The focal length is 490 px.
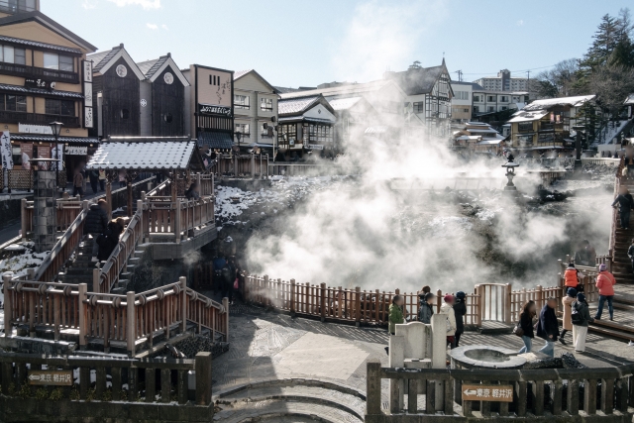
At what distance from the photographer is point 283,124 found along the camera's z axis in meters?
50.7

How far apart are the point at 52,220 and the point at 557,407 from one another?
13765 mm

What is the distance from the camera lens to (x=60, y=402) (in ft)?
27.3

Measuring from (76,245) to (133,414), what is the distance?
6.80m

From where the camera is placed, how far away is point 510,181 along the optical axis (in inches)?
1032

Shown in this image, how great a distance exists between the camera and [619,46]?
51.5m

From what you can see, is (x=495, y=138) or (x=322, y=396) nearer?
(x=322, y=396)

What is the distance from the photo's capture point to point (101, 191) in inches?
1015

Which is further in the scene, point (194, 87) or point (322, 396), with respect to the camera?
point (194, 87)

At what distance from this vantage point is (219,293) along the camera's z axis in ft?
57.4

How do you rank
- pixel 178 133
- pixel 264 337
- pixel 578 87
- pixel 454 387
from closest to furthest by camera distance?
pixel 454 387
pixel 264 337
pixel 178 133
pixel 578 87

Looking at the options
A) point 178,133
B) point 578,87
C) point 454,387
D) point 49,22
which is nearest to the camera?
point 454,387

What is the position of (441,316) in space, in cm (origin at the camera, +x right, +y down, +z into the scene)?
(222, 188, 878)

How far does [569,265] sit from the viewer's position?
14148mm

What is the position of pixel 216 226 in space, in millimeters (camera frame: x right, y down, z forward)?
(-4366, 645, 21312)

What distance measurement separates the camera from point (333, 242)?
21828 millimetres

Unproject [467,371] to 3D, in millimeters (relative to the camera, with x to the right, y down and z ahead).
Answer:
(2367, 2532, 7742)

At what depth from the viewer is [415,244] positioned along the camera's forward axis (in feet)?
72.3

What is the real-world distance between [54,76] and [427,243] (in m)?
28.1

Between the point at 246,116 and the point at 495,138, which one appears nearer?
the point at 246,116

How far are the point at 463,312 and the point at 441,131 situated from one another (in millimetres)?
53004

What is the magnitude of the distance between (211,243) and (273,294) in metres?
5.92

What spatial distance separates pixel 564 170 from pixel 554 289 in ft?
79.3
